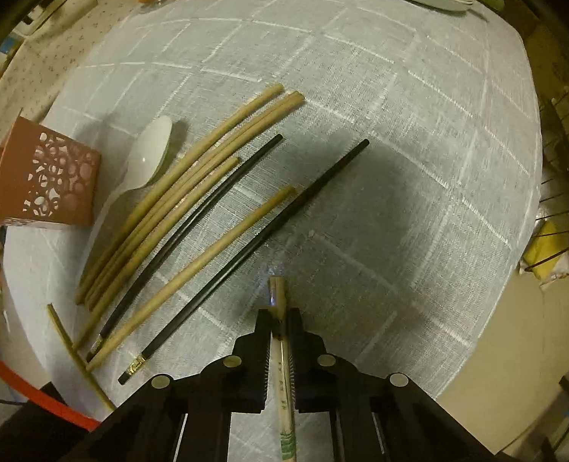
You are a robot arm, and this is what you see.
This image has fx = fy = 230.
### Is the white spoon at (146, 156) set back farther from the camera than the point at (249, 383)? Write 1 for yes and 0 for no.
1

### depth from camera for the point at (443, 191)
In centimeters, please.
12cm

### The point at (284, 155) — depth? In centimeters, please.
13cm

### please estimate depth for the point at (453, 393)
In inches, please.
4in

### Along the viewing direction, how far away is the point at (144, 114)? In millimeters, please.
150mm

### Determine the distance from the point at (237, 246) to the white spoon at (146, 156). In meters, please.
0.09m

